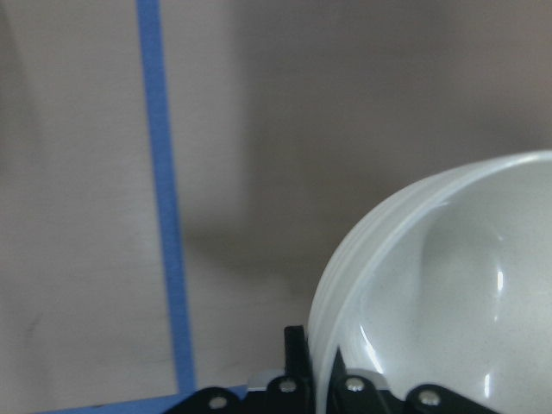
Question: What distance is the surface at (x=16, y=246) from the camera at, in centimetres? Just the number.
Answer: 18.5

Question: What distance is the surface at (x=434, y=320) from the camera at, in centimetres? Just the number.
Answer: 20.1

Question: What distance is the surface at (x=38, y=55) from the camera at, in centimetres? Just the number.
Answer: 17.4

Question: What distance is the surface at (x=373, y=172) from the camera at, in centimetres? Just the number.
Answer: 20.8

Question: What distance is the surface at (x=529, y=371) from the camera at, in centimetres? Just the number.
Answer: 18.8

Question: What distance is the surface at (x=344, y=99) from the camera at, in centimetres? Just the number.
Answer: 19.9

